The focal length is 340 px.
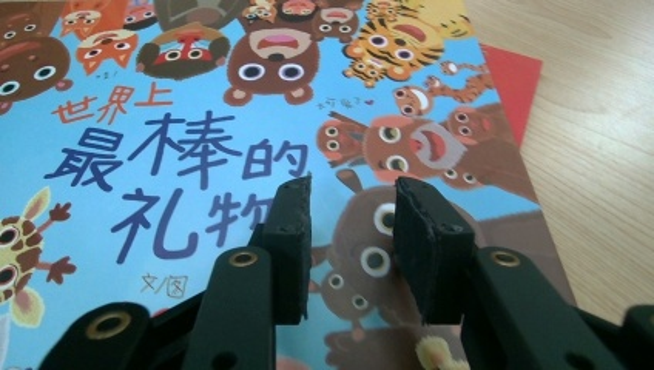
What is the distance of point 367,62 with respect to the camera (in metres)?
0.16

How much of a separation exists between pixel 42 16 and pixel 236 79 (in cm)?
12.5

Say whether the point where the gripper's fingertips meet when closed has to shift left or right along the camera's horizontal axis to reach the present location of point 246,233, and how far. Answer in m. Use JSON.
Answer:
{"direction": "left", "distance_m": 0.036}

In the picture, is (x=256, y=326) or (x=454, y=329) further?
(x=454, y=329)

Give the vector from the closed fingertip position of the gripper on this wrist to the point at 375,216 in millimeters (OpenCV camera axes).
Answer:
(8, 4, 4)

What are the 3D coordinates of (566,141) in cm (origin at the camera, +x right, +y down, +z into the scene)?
(11.3, -2.0, 15.6)

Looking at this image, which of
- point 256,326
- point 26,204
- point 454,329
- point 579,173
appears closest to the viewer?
point 256,326

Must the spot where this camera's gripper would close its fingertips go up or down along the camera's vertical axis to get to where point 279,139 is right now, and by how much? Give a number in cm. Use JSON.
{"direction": "up", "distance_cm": 2.5}

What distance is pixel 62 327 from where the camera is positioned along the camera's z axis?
100 millimetres

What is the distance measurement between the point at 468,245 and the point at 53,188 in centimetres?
14.3

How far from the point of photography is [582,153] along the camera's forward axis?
0.499 feet

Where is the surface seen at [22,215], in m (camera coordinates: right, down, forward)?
(-0.109, 0.011, 0.119)

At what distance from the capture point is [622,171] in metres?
0.15

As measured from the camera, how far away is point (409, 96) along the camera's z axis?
0.474 feet

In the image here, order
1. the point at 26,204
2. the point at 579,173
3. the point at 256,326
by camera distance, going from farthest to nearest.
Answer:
the point at 579,173, the point at 26,204, the point at 256,326

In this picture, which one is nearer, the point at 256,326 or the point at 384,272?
the point at 256,326

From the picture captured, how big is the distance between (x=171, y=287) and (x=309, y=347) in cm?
4.7

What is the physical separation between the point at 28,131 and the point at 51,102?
0.055 ft

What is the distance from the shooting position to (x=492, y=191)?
0.393ft

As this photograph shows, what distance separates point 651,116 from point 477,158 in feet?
0.36

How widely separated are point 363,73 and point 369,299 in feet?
0.33

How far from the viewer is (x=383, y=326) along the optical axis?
3.86 inches

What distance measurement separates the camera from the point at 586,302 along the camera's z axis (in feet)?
0.39

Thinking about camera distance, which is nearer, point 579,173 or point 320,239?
point 320,239

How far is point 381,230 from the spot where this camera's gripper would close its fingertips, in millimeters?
13

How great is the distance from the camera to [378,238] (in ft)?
0.37

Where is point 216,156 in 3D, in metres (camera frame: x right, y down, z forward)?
(-0.043, -0.011, 0.131)
